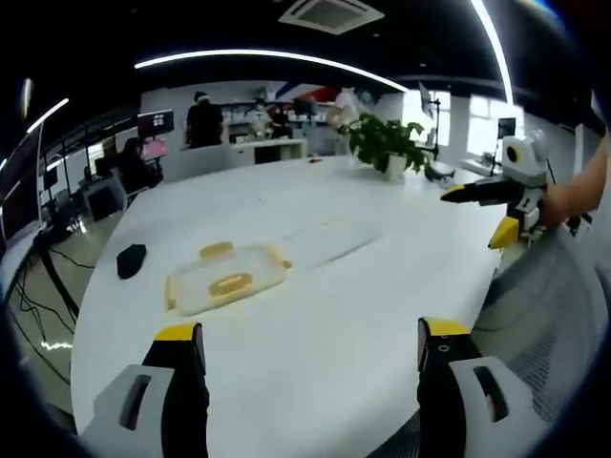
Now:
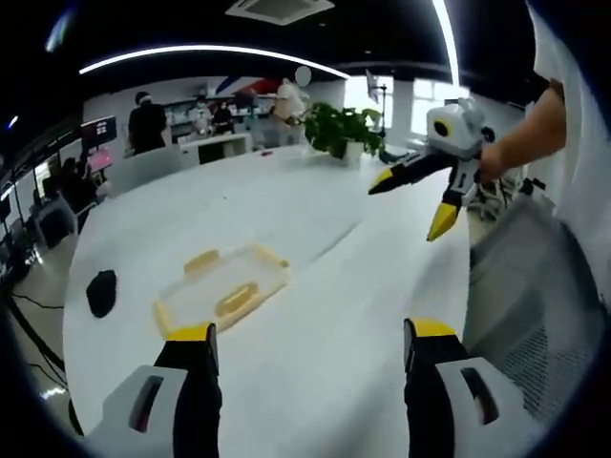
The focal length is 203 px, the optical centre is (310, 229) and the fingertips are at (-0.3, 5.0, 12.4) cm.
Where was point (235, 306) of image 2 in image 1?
[227, 290]
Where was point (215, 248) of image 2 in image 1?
[229, 241]
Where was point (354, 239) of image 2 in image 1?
[368, 252]
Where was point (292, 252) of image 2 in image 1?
[302, 255]
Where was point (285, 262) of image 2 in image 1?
[288, 263]
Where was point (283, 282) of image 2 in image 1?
[281, 280]
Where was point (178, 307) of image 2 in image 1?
[187, 282]
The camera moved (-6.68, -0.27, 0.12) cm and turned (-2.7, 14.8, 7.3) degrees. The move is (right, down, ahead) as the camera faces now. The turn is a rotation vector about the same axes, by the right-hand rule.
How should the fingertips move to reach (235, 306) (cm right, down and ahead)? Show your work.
Match in image 1: (227, 290)
Lens distortion: small
With the camera's turn undone = (227, 290) rotated by (2.7, -14.8, -7.3) degrees = (169, 303)
Shift in x = 169 − 235 = -66 px
Pixels from centre = 169 − 310 = -141 px
Depth = (focal length × move right − pixels from centre × move ahead) ÷ shift = (203 × (-6.68) − (-141) × 0.12) ÷ (-66) = (-1356.04 − (-16.92)) ÷ (-66) = -1339.12 ÷ (-66) = 20.3 cm
Right of the camera ≈ -8.4 cm
Down from the camera ≈ 8.6 cm
Offset = (right, down, depth) − fingertips = (-8.4, 8.6, 20.3) − (-0.3, 5.0, 12.4) = (-8.1, 3.6, 7.9) cm
If I closed now, would that point be between the fingertips? no
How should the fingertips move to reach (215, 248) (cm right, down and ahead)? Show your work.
Match in image 1: (229, 241)
Lens distortion: too large to triangulate
Estimated depth ≈ 32.6 cm
Right of the camera ≈ -16.7 cm
Down from the camera ≈ 3.4 cm
Offset = (right, down, depth) − fingertips = (-16.7, 3.4, 32.6) − (-0.3, 5.0, 12.4) = (-16.4, -1.6, 20.2) cm
If I closed now, would that point be between the fingertips? no
